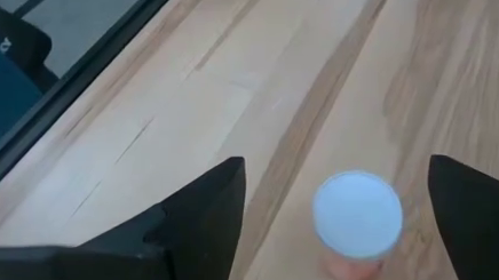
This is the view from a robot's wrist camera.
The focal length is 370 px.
Q1. The white cap relative to the end effector axis, up/down, as seen from the wrist camera, in centimeters? A rough figure will do. Format: JSON Use signs: + is up.
A1. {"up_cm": -1}

Q2. What depth would a depth sensor at the camera report for the white cap, in centimeters? A rough figure will do. Format: JSON
A2. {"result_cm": 11}

